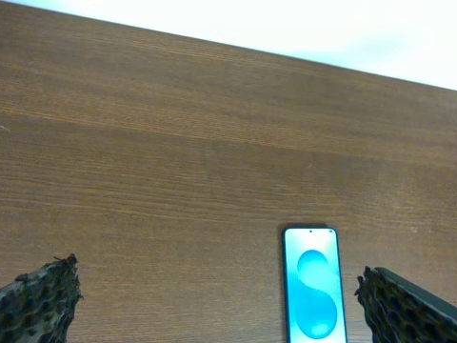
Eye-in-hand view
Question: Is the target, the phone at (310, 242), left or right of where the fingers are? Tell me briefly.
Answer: Right.

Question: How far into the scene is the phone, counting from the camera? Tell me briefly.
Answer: Roughly 39.1 cm from the viewpoint.

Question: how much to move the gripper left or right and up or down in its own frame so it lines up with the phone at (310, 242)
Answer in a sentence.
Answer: It's 10.8 cm right and 18.0 cm down in the gripper's frame.

